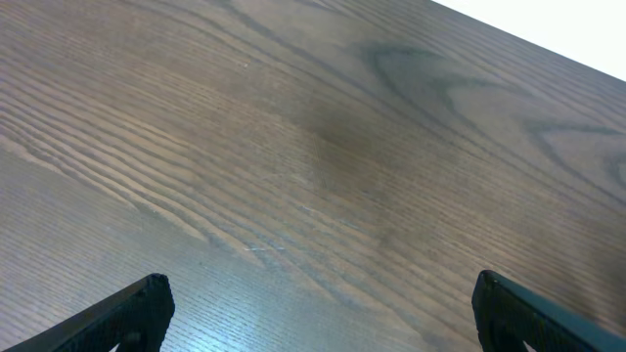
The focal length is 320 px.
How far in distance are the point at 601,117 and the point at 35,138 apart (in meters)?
0.60

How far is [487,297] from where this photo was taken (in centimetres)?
8.7

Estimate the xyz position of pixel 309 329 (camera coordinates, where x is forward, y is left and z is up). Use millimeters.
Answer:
(292, 5, -141)

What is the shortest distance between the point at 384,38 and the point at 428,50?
0.05 m

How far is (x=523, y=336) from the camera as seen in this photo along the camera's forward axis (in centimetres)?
7.3

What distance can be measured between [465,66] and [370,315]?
0.932ft

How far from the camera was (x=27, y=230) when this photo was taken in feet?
0.97

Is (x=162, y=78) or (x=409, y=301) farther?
(x=162, y=78)

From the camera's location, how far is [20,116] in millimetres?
318

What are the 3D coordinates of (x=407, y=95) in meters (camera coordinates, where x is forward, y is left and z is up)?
(0.343, -0.100, 0.088)

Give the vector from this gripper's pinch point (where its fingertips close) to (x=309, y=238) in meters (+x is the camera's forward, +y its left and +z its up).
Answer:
(0.213, 0.004, -0.026)

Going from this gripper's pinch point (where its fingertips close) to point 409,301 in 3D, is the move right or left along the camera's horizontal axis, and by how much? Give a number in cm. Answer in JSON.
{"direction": "right", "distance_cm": 9.1}

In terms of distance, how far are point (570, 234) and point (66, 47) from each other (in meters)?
0.56

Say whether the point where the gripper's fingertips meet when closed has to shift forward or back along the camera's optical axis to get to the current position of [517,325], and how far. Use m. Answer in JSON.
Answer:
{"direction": "back", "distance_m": 0.020}

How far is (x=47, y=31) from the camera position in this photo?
1.107ft

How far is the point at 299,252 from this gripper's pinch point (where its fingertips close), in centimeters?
21.4

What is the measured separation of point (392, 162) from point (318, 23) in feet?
0.58

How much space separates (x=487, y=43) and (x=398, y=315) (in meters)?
0.31

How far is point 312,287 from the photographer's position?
11.80 inches

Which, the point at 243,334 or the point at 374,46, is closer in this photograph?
the point at 243,334

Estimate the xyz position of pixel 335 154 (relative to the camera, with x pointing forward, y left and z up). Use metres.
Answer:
(0.327, -0.020, 0.023)

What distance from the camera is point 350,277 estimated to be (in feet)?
0.99

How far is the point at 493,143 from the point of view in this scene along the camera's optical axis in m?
0.34

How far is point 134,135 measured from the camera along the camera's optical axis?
0.32 m

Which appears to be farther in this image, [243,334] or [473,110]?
[473,110]
